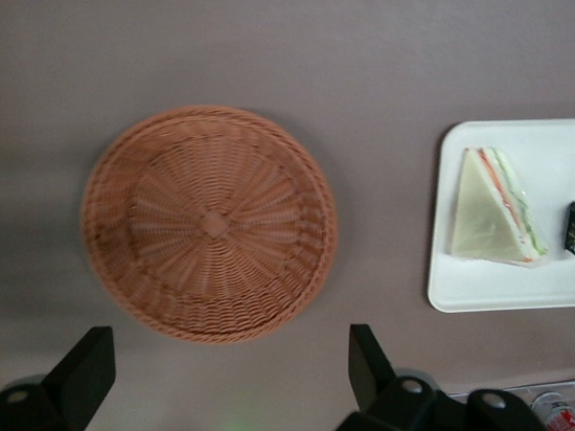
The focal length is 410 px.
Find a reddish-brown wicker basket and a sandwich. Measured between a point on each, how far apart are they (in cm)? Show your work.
Reddish-brown wicker basket: at (211, 230), depth ≈ 51.1 cm
Sandwich: at (495, 228), depth ≈ 53.1 cm
Offset across the image ≈ 36.9 cm
Depth offset = 53.1 - 51.1 = 2.0 cm
Distance = sqrt(offset across the image^2 + depth offset^2) = sqrt(36.9^2 + 2.0^2) = 37.0 cm
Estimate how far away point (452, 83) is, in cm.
48.7
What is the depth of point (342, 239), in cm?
53.9
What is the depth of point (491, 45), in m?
0.476
